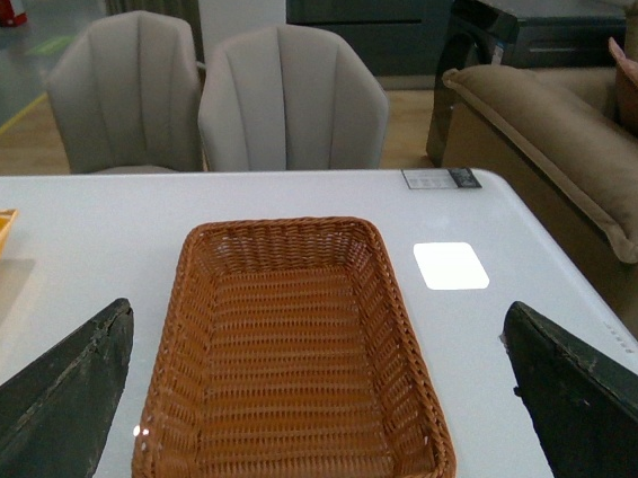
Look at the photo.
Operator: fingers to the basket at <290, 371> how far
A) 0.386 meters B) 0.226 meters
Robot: A
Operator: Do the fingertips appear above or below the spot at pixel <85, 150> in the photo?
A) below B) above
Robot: A
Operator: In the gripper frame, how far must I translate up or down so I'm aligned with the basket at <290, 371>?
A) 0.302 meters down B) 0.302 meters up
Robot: A
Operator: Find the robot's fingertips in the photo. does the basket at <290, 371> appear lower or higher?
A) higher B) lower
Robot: B
